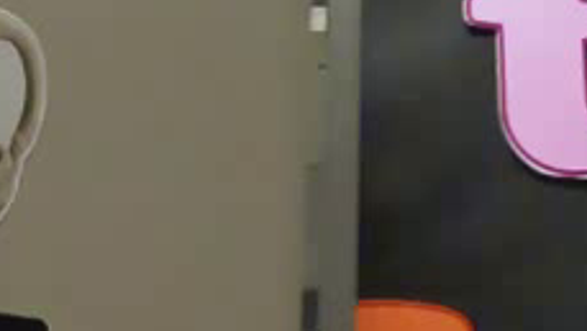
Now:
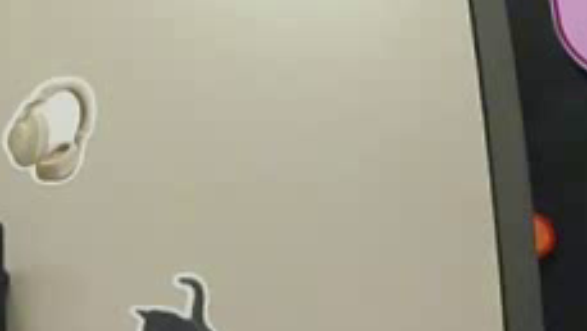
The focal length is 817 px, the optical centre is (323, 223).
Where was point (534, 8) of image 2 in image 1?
[474, 95]
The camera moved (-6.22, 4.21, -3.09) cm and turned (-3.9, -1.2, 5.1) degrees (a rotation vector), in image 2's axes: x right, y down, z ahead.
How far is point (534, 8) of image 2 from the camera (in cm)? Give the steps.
Same point in image 1: (474, 95)
Lens distortion: too large to triangulate
Depth ~ 82.5 cm
